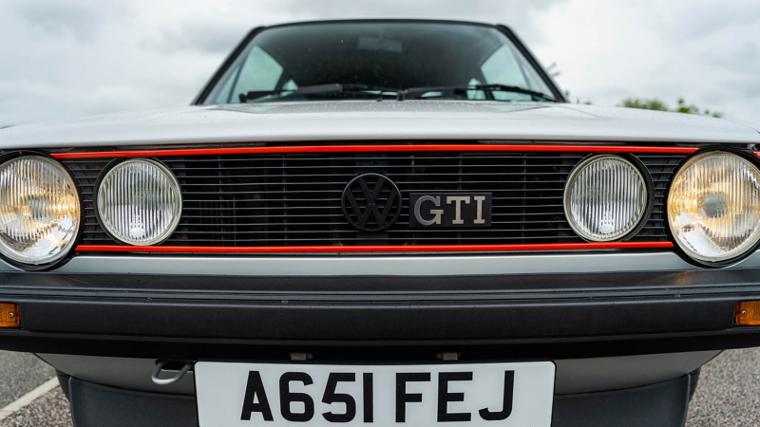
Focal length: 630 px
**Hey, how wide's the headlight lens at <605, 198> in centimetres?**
13.4 cm

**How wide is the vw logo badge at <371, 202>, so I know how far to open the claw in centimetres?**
9.2 cm

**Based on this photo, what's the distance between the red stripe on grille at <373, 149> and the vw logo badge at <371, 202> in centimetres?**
8.2 cm

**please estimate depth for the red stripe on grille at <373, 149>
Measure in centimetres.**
98.2 cm

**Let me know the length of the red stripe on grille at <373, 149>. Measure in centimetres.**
102.1 cm

